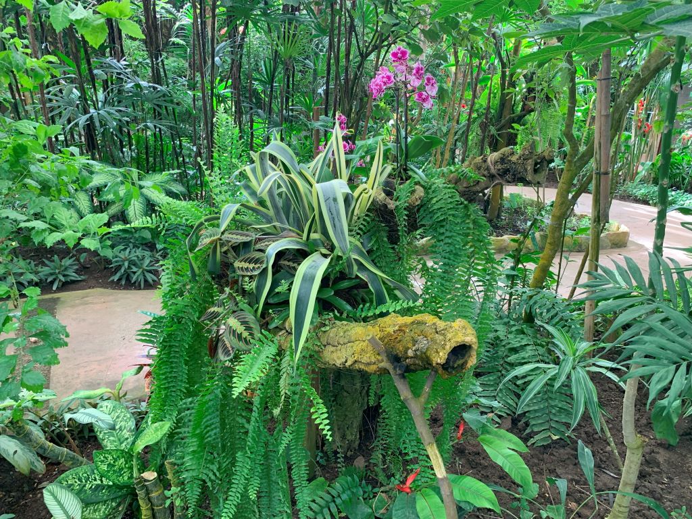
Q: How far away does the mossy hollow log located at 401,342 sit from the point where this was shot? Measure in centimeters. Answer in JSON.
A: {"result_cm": 206.2}
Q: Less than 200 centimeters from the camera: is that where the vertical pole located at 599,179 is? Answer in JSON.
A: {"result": false}
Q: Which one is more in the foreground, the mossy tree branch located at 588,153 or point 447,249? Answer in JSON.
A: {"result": "point 447,249"}
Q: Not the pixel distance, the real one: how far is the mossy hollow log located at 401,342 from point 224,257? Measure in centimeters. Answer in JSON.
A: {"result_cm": 81.3}
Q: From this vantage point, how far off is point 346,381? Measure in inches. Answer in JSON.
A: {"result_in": 105.7}
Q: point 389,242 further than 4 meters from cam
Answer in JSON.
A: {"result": false}
